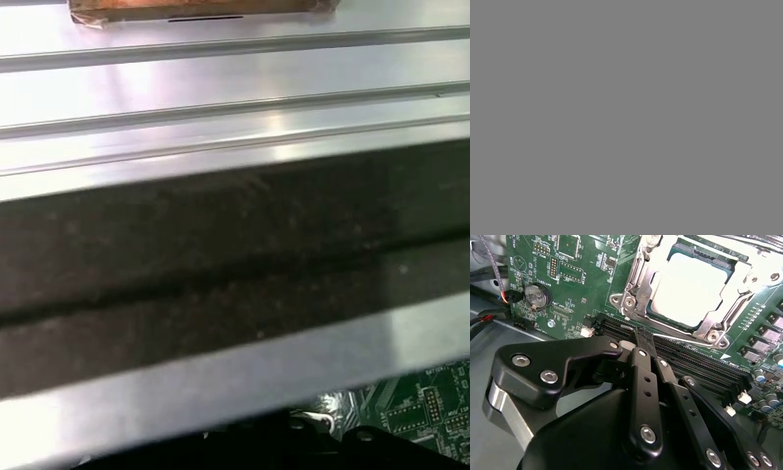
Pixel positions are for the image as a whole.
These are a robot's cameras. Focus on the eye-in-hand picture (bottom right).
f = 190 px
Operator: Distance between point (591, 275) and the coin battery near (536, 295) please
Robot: Approx. 0.05 meters
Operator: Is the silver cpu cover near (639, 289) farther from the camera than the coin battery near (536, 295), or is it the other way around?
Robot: The coin battery
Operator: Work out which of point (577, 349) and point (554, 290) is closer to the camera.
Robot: Point (577, 349)
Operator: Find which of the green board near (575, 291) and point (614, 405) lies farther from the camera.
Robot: The green board near (575, 291)
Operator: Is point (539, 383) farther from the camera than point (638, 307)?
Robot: No
